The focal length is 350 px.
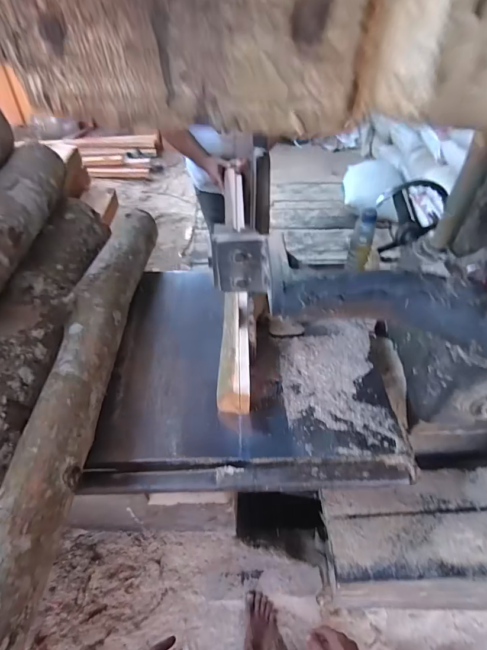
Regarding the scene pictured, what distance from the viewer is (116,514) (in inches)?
47.46

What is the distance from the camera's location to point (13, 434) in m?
0.675

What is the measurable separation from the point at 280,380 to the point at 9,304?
0.661 metres

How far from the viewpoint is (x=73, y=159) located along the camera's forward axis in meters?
2.013

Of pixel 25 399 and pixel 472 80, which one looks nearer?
pixel 472 80

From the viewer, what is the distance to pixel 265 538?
129.3 cm

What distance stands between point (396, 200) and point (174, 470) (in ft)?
3.513

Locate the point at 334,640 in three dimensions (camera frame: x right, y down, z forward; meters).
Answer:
(0.158, 0.550, 0.518)

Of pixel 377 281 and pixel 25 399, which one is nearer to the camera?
pixel 377 281

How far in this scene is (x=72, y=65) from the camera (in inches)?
5.01

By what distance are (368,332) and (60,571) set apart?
1.308 meters

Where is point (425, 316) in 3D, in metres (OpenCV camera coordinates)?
(0.229, -0.005, 0.443)

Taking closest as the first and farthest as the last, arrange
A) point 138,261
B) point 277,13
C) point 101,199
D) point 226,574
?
point 277,13
point 138,261
point 226,574
point 101,199

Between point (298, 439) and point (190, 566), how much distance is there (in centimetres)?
84.1

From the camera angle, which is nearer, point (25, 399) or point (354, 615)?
point (25, 399)

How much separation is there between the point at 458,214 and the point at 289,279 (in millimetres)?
618

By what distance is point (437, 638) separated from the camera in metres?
1.089

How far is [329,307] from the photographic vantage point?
470mm

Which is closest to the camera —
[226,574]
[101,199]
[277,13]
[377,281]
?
[277,13]

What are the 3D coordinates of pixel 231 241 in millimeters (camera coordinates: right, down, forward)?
(-20, -127, 611)

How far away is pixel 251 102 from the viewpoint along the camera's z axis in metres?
0.136

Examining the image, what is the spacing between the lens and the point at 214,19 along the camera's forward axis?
0.399 ft

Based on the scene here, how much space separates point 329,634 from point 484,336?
570mm
